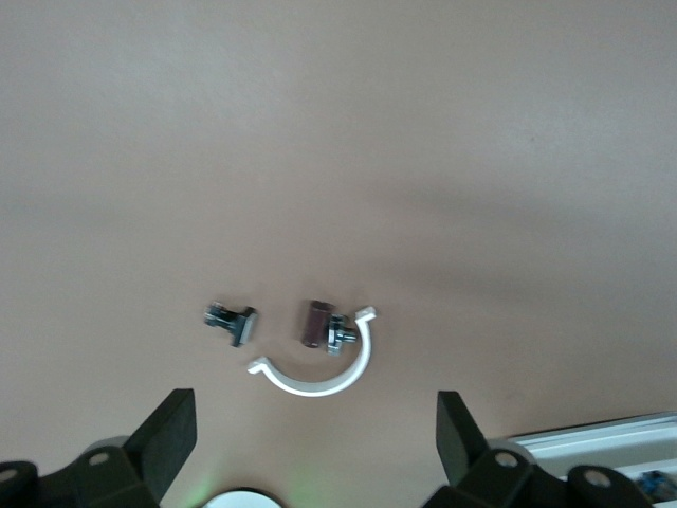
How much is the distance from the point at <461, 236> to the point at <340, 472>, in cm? approx. 43.2 cm
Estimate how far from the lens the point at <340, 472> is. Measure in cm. approx. 67.2 cm
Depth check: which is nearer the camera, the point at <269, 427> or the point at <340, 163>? the point at <340, 163>
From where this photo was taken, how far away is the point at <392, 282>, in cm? approx. 57.6 cm
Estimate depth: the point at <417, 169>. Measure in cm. approx. 53.0 cm
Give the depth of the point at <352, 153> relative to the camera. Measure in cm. approx. 52.2 cm
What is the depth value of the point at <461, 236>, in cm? approx. 55.9 cm
